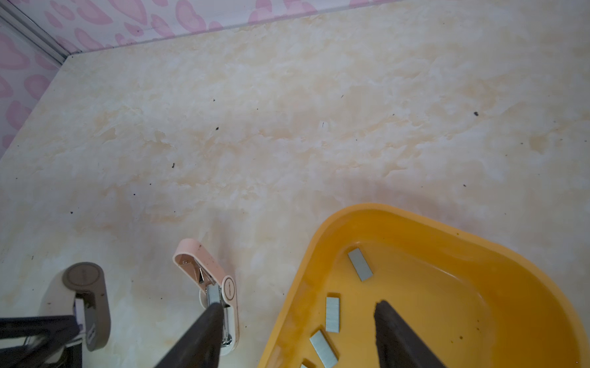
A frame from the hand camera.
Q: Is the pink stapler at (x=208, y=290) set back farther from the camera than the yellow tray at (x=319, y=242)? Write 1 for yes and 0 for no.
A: 1
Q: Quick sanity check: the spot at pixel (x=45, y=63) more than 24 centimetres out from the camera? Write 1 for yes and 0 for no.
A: 1
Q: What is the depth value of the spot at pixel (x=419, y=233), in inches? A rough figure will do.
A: 7 inches, roughly.
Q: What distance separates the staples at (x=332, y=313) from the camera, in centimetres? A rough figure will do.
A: It's roughly 20 centimetres from the lens.
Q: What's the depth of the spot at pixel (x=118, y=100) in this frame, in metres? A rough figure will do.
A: That's 0.42 metres.
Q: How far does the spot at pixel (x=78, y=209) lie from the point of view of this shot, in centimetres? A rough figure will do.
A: The camera is 34 centimetres from the spot at pixel (x=78, y=209).
